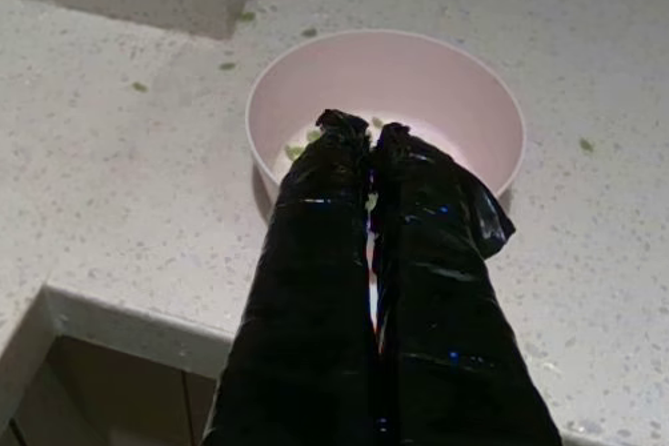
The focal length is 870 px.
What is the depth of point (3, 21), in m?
0.471
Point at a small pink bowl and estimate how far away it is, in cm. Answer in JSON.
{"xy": [392, 76], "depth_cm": 41.9}
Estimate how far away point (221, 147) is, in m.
0.421
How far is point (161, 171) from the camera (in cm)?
40.9
